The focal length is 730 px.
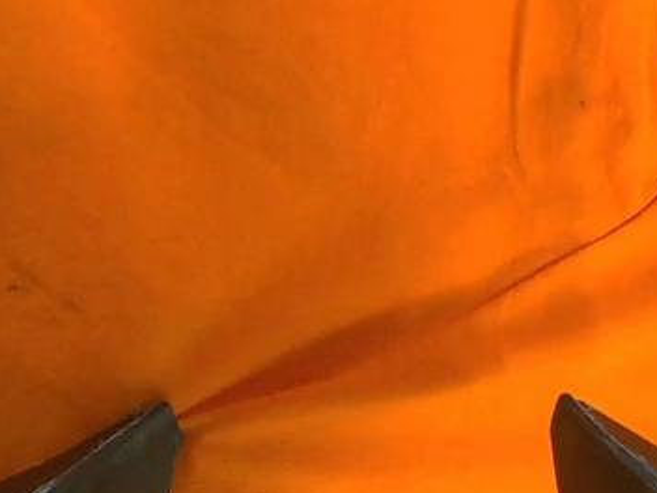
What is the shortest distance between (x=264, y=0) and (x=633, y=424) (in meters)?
0.139

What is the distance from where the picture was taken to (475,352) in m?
0.166

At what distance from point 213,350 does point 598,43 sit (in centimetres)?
11.0

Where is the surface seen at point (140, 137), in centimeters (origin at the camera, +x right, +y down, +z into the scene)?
(-3.5, -2.0, 14.0)

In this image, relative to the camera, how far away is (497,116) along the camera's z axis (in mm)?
163

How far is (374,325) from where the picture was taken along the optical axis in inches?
6.28

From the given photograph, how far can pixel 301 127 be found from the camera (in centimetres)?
14.9

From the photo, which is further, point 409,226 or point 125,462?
point 409,226

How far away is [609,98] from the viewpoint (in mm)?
171

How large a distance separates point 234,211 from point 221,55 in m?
0.029

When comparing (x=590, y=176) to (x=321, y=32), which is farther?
(x=590, y=176)

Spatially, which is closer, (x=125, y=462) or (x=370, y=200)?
(x=125, y=462)

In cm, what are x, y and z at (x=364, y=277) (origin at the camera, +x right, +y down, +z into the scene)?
(0.8, 0.7, 15.6)

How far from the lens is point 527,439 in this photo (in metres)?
0.173

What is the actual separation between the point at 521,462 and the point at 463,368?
3.1 cm

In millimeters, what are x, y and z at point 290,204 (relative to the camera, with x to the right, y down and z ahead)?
(-8, -8, 150)

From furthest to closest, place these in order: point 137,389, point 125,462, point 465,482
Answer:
1. point 465,482
2. point 137,389
3. point 125,462

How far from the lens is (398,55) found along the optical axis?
0.154 metres

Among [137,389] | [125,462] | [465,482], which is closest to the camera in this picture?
[125,462]

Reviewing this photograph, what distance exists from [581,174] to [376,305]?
0.192 ft

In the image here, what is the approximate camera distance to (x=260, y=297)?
148 millimetres

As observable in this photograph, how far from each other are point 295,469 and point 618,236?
9.6 centimetres

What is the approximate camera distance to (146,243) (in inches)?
5.58
